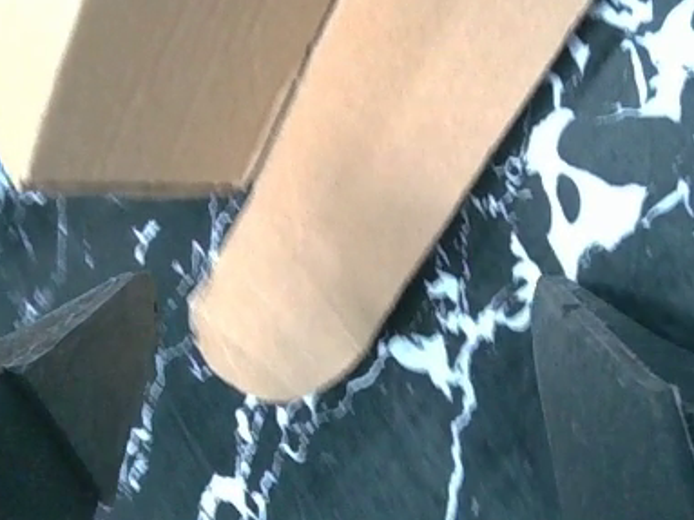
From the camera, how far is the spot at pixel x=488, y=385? Maybe 6.5 inches.
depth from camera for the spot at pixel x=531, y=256 About 6.2 inches from the camera.
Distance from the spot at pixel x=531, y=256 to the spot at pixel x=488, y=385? Best guess: 1.2 inches.
